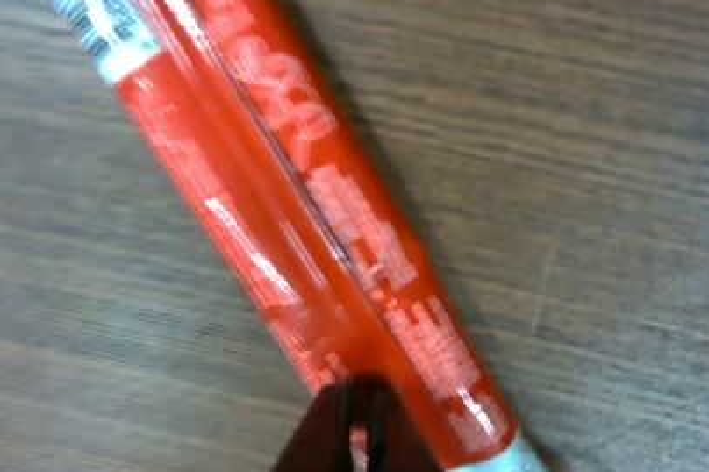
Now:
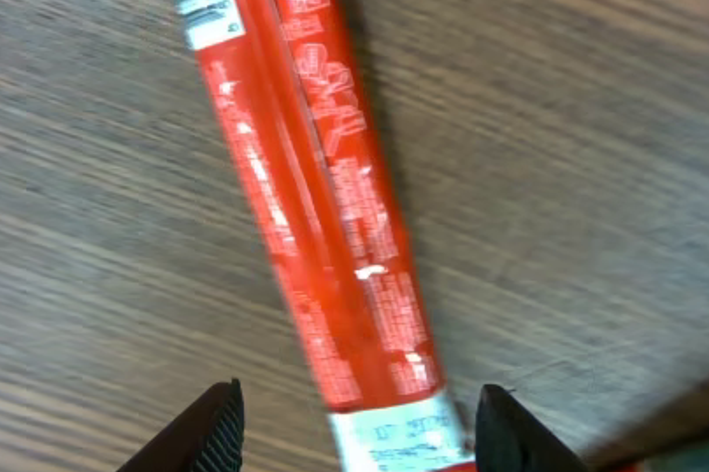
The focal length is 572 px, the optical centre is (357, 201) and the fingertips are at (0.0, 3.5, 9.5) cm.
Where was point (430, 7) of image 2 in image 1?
[391, 15]
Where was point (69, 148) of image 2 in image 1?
[16, 250]
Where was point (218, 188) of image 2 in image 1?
[186, 271]
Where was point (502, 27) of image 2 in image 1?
[484, 21]
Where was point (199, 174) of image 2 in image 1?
[161, 258]
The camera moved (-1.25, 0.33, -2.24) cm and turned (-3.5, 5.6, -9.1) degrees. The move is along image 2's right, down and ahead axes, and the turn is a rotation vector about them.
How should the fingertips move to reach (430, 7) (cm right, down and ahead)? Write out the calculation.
In image 1: (391, 15)
Lens distortion: small
Corrected for the turn = (391, 15) rotated by (3.5, -5.6, 9.1) degrees = (368, -20)
Disparity in x = 368 − 430 = -62 px
Pixels from centre = 368 − 357 = 11 px
Depth = (focal length × move right − pixels from centre × move ahead) ÷ disparity = (572 × (-1.25) − 11 × (-2.24)) ÷ (-62) = (-715 − (-24.64)) ÷ (-62) = -690.36 ÷ (-62) = 11.1 cm
Right of the camera = (x − centre x) × depth ÷ focal length = (430 − 357) × 11.1 ÷ 572 = 1.4 cm
Down from the camera = (y − centre y) × depth ÷ focal length = (7 − 201) × 11.1 ÷ 572 = -3.8 cm
Offset = (right, down, depth) − fingertips = (1.4, -3.8, 11.1) − (0.0, 3.5, 9.5) = (1.4, -7.3, 1.6) cm
Is that point where the fingertips would close? no
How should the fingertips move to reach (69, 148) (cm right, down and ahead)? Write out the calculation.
In image 1: (16, 250)
Lens distortion: small
Corrected for the turn = (16, 250) rotated by (3.5, -5.6, 9.1) degrees = (-65, 154)
Disparity in x = -65 − 69 = -134 px
Pixels from centre = -65 − 357 = -422 px
Depth = (focal length × move right − pixels from centre × move ahead) ÷ disparity = (572 × (-1.25) − (-422) × (-2.24)) ÷ (-134) = (-715 − 945.28) ÷ (-134) = -1660.28 ÷ (-134) = 12.4 cm
Right of the camera = (x − centre x) × depth ÷ focal length = (69 − 357) × 12.4 ÷ 572 = -6.2 cm
Down from the camera = (y − centre y) × depth ÷ focal length = (148 − 201) × 12.4 ÷ 572 = -1.1 cm
Offset = (right, down, depth) − fingertips = (-6.2, -1.1, 12.4) − (0.0, 3.5, 9.5) = (-6.2, -4.6, 2.9) cm
Is that point where the fingertips would close? no
